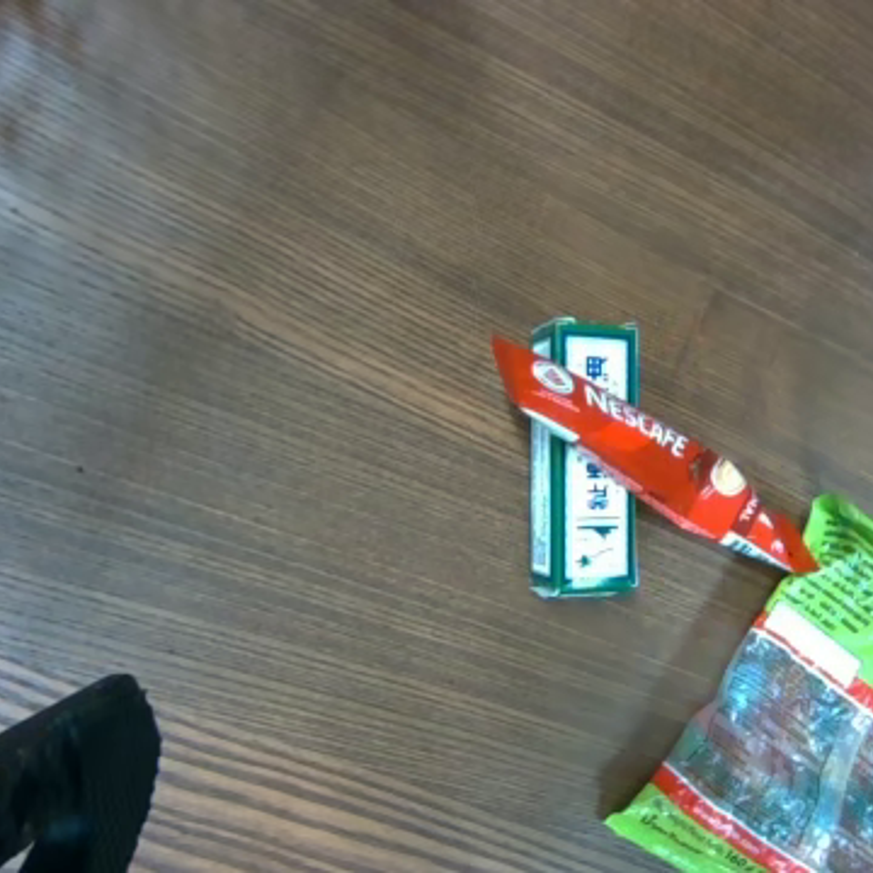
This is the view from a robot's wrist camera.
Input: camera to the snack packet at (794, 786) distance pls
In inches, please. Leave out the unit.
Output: 12.1
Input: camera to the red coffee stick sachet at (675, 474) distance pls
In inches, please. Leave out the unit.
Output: 11.1
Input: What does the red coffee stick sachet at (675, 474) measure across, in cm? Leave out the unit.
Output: 2.6
